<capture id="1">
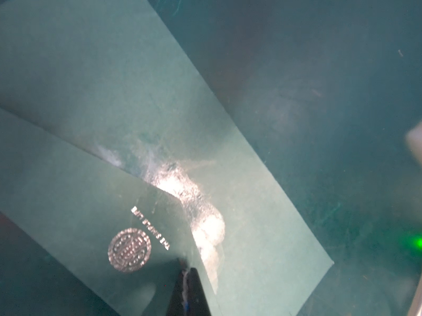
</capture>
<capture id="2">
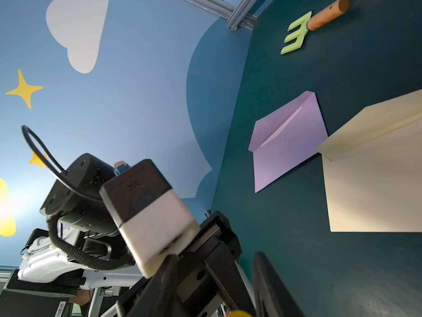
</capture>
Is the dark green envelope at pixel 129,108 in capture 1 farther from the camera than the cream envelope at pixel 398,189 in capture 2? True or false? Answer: false
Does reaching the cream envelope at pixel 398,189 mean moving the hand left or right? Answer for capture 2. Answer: right
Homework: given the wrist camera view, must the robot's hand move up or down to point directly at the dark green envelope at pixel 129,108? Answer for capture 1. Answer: up
